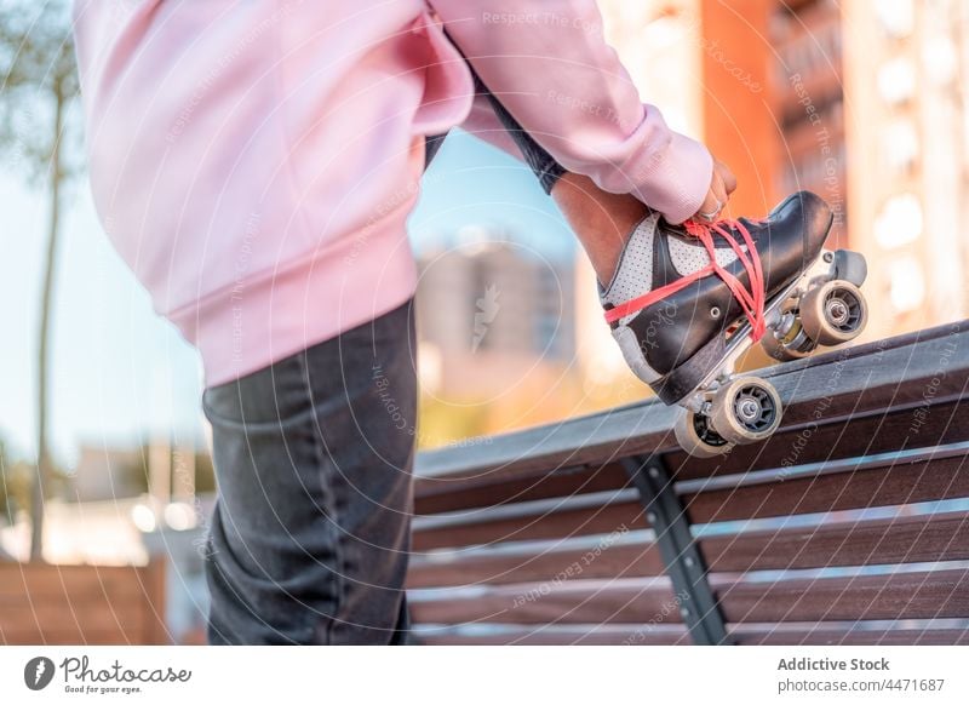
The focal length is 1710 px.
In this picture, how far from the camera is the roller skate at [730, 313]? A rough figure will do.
167 centimeters
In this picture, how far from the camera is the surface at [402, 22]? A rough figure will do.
149 centimeters
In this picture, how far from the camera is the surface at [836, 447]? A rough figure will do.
166 centimeters
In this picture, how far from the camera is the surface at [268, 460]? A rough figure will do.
152 centimeters
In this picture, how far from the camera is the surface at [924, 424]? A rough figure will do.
156 centimeters
